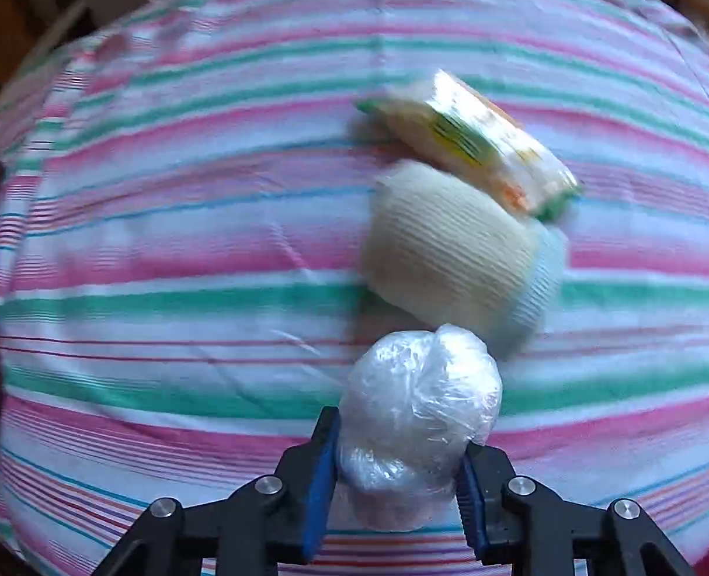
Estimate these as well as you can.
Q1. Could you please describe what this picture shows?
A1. A black two-fingered gripper holds a bundle wrapped in clear plastic above a striped cloth, with a cream ribbed fabric roll and a shiny, colourful packet lying beyond it.

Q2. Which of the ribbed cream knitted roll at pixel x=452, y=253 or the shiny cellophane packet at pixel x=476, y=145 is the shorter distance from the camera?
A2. the ribbed cream knitted roll

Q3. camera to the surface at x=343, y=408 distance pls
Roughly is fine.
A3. 10 centimeters

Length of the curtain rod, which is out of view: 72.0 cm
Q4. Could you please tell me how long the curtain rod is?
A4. The curtain rod is 72.0 cm long.

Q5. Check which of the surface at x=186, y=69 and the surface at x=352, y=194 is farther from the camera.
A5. the surface at x=186, y=69

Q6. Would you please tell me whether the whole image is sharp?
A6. No, parts of it are blurry, including the packet and the ribbed roll.

